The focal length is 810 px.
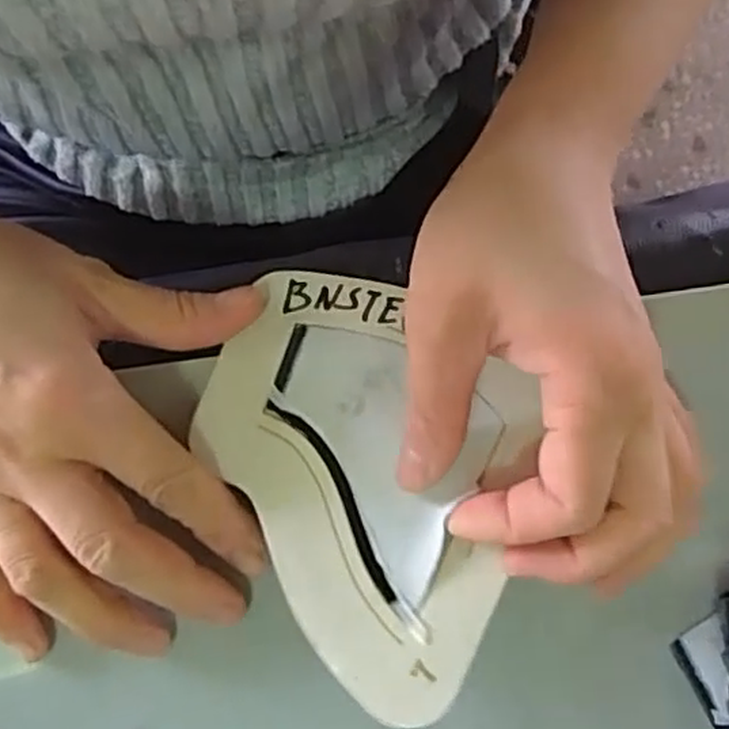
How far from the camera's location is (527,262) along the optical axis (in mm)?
216

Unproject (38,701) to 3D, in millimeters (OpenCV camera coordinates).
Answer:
(-103, 110, 256)

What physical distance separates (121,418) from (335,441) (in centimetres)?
6.5

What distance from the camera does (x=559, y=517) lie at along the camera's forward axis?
0.215m

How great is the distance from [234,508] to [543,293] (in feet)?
0.377

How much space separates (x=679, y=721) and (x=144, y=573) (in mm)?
179

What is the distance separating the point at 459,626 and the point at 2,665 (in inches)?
5.85

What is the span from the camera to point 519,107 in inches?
9.32

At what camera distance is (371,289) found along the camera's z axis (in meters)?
0.282

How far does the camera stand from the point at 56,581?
235 millimetres

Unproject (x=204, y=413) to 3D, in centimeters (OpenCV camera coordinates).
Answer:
(-5.0, 1.8, 26.5)

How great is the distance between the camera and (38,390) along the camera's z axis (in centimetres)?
22.9

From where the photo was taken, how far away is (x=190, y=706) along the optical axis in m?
0.257

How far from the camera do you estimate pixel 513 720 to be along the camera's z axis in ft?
0.835

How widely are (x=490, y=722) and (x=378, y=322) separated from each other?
140mm

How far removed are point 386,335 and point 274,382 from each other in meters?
0.040

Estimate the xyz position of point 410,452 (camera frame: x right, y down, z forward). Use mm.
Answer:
(15, 29, 247)

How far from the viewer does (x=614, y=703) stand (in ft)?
0.834
